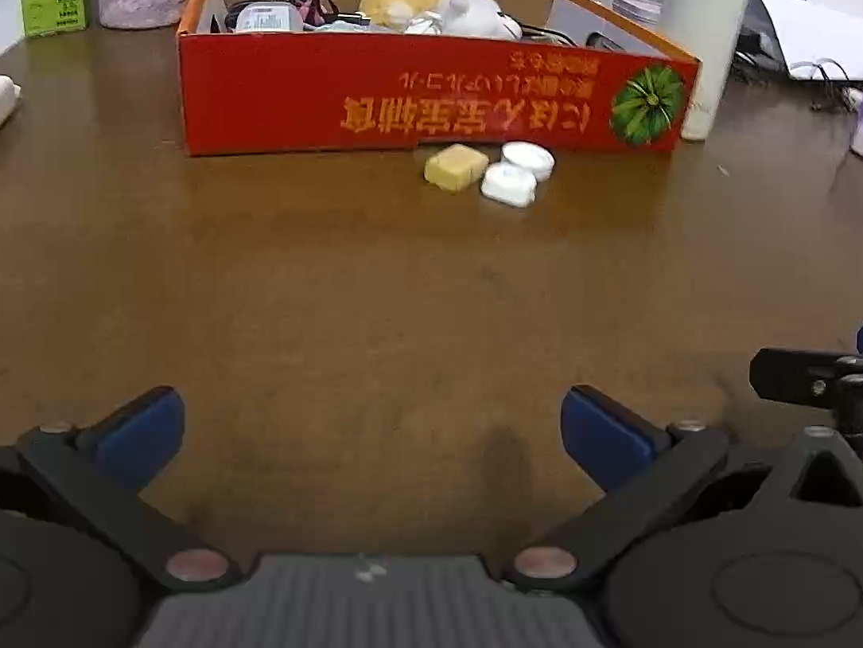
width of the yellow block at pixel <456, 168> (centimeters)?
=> Close to 3.1 centimeters.
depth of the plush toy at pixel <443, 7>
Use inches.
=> Its depth is about 16.3 inches.
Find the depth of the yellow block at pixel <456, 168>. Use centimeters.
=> Looks like 30.2 centimeters.
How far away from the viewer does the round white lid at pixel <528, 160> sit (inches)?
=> I'd say 12.6 inches.
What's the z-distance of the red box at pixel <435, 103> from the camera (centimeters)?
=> Maybe 32.0 centimeters.
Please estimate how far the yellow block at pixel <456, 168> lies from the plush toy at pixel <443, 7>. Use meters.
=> Best guess: 0.177 meters.
